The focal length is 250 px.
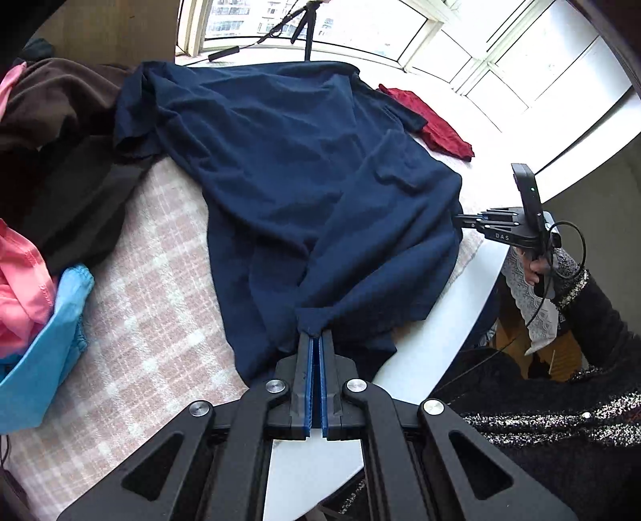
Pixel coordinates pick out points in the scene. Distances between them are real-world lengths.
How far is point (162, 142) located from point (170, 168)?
1.38 inches

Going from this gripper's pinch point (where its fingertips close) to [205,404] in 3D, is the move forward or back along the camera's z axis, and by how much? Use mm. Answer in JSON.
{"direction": "back", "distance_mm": 66}

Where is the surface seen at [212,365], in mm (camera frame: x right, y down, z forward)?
(-84, 76, 174)

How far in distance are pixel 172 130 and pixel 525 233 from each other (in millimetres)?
453

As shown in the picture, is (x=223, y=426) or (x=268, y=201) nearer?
(x=223, y=426)

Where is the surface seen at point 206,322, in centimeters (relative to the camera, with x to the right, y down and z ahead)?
(-9.0, 4.3, 18.5)

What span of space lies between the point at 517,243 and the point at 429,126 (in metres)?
0.385

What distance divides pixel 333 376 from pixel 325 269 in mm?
138

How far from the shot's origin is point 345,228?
0.801ft

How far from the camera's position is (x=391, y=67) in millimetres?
682

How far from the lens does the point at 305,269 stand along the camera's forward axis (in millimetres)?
222

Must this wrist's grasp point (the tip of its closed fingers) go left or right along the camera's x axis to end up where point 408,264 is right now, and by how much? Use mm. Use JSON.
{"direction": "right", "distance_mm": 91}

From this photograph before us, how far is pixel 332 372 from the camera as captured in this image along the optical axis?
0.087 m

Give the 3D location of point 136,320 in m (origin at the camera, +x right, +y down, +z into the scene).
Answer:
(-0.150, 0.042, 0.161)

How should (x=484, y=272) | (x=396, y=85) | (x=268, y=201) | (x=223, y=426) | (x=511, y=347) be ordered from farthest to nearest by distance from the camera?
(x=511, y=347)
(x=396, y=85)
(x=484, y=272)
(x=268, y=201)
(x=223, y=426)

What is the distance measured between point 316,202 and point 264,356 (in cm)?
15.9

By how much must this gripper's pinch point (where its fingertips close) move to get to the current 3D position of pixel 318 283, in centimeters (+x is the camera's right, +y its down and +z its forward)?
(0.1, -2.4, 7.9)

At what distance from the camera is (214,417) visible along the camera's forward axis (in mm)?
64

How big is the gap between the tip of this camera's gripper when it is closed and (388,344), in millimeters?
105

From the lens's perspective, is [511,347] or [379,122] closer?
[379,122]

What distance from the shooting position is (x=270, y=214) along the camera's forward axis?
226 millimetres

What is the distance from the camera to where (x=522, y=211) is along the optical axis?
0.261m

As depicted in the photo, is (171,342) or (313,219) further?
(313,219)

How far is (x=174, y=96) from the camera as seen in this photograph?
20.7 cm

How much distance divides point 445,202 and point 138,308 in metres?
0.383

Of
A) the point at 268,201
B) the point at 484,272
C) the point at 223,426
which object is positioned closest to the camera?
the point at 223,426

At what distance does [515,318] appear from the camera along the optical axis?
0.903 meters
